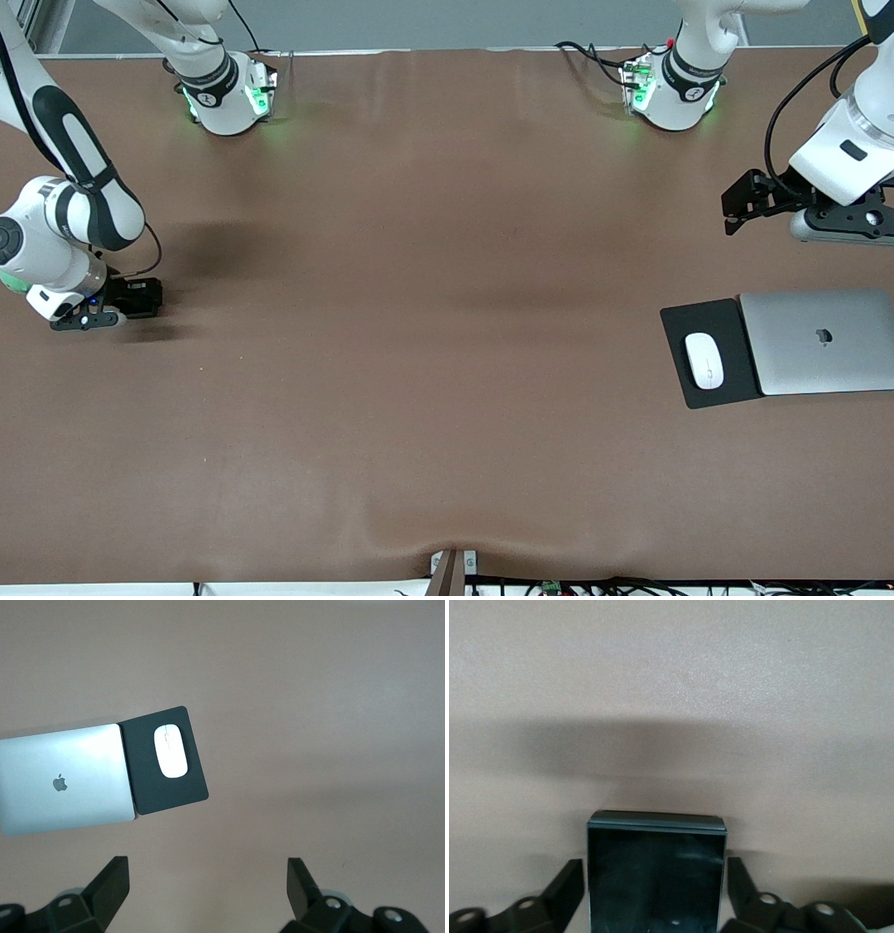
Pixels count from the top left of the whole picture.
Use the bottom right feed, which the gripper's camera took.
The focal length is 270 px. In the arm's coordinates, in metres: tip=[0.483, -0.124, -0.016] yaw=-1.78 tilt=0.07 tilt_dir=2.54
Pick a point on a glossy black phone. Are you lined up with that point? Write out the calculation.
Glossy black phone: at (653, 874)
Going straight down, the gripper lands at: (655, 865)
Error right in the image ≈ 0.001 m
Error up in the image ≈ 0.013 m, after correcting for the viewing angle (in raw pixels, the point is below the landing spot)
Image right, in the arm's axes = (cos(yaw), sin(yaw)) = (cos(-1.78), sin(-1.78)) = (-0.208, -0.978)
Image up, in the arm's axes = (-sin(yaw), cos(yaw)) = (0.978, -0.208)
Move = error right · image right + error up · image up = 0.001 · (-0.208, -0.978) + 0.013 · (0.978, -0.208) = (0.013, -0.004) m
New position = tip + move = (0.483, -0.124) + (0.013, -0.004) = (0.496, -0.128) m
Distance to move = √(0.013² + (-0.004)²) = 0.014 m
Lined up (within 0.02 m)? 0.014 < 0.02, so yes
